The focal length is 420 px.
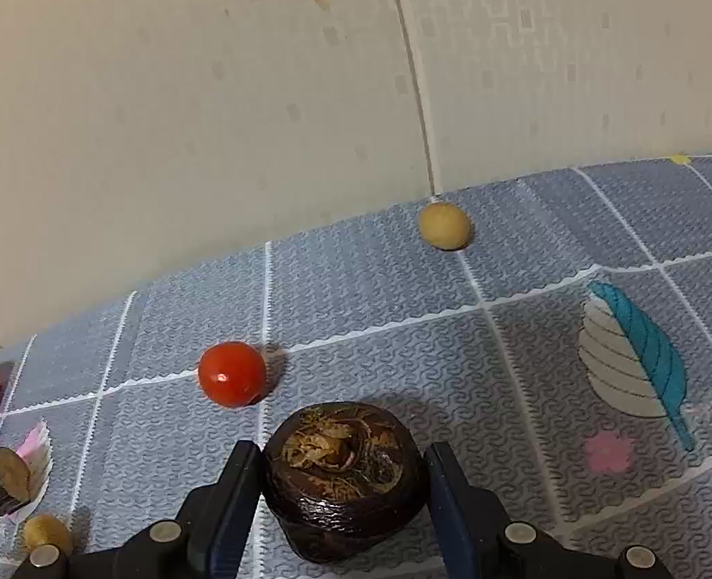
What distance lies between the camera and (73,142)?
0.20 m

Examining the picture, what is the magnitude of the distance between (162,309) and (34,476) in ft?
0.42

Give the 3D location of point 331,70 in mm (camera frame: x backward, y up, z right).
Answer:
(-208, 120, -12)

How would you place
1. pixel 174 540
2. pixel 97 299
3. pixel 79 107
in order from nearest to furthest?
pixel 174 540 → pixel 79 107 → pixel 97 299

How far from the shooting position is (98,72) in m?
0.18

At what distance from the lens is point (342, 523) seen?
0.09 meters

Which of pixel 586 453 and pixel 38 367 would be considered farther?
pixel 38 367

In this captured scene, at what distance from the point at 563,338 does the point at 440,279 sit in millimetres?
66

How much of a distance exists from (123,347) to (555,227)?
255mm

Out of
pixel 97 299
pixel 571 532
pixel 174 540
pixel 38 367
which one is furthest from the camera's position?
pixel 97 299

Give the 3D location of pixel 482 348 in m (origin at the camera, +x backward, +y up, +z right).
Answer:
(-0.167, -0.023, 0.052)

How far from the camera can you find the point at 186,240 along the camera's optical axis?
0.26m

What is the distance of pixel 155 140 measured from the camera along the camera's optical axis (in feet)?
0.70

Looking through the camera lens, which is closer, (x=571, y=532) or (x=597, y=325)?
(x=571, y=532)

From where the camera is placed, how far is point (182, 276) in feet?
0.84

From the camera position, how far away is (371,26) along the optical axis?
0.640 ft

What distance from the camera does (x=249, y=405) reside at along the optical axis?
173mm

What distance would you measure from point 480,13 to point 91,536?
32.9 cm

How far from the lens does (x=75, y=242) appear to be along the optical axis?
0.24 m

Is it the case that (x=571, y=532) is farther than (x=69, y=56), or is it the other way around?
(x=69, y=56)

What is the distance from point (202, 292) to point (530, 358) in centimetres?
18.3

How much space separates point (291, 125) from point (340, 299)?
0.10 meters

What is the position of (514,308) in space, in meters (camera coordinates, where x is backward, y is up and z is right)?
(-0.180, -0.007, 0.071)
